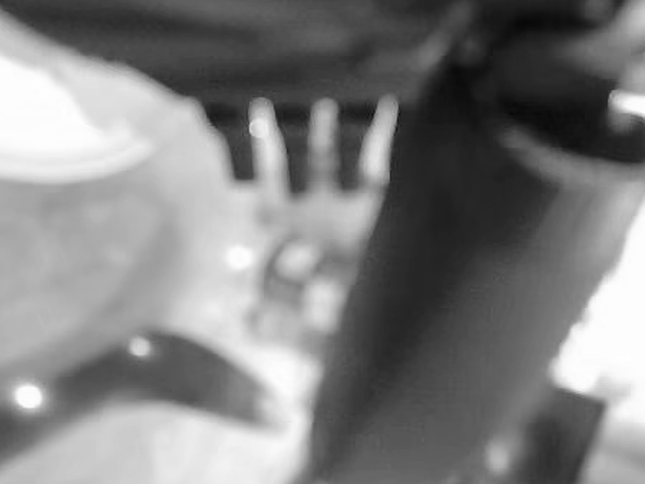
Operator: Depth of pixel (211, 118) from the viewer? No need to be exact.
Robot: 129 mm.
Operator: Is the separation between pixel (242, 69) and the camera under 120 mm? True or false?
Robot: true
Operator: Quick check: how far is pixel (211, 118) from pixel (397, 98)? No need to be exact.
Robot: It comes to 76 mm.
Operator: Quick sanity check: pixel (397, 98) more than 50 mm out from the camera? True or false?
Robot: true
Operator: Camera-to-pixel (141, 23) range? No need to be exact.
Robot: The camera is 53 mm from pixel (141, 23).
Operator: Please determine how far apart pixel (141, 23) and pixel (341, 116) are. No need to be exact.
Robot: My estimate is 96 mm.
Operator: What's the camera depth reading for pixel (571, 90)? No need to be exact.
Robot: Pixel (571, 90) sits about 47 mm away.
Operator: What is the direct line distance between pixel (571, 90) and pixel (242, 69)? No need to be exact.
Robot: Approximately 43 mm.
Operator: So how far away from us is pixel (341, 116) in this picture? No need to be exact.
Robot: It's 144 mm away.
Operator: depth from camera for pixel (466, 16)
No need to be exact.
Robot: 46 mm, roughly.
